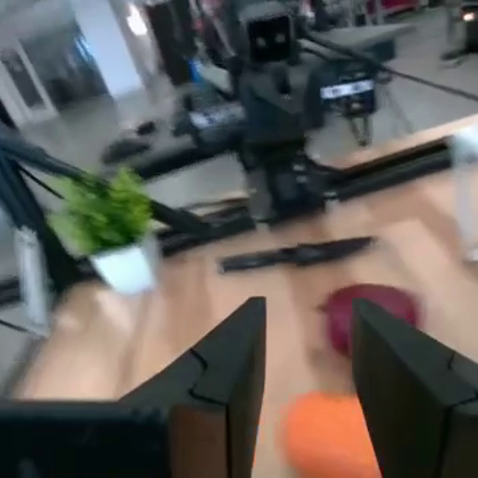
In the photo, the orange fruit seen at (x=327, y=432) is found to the right of the gripper.
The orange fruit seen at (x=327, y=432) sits 26.3 cm from the camera.
